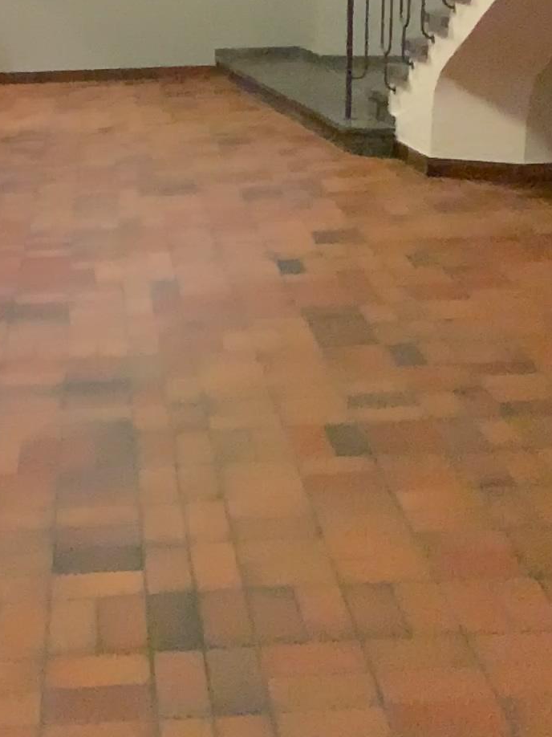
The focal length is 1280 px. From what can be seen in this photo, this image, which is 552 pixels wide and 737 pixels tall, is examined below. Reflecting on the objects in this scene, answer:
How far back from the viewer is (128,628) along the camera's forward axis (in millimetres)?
2587

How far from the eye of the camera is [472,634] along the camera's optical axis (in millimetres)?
2578

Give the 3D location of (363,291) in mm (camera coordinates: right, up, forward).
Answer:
(315, 279, 4663)

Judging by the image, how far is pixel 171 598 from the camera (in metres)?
2.70

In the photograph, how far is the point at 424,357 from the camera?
402 cm

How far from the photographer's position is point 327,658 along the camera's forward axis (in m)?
2.50

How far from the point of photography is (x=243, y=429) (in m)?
3.51

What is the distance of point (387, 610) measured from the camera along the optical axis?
266 cm

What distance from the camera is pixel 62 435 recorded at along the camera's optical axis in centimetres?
347

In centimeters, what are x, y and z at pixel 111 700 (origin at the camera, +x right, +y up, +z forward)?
(-30, -59, 237)

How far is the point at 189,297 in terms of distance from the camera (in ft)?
15.2
